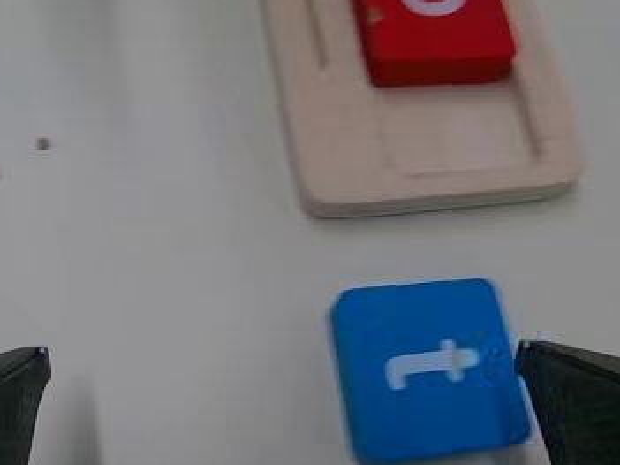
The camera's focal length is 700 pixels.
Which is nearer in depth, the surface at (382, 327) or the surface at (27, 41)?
surface at (382, 327)
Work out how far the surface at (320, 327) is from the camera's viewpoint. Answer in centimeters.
13.9
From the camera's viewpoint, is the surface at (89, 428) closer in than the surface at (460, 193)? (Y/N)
Y
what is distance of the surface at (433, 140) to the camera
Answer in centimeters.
16.2
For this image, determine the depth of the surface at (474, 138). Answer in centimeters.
16.4
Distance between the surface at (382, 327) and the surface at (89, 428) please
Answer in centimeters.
5.7
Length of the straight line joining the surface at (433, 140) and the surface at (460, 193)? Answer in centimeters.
1.6
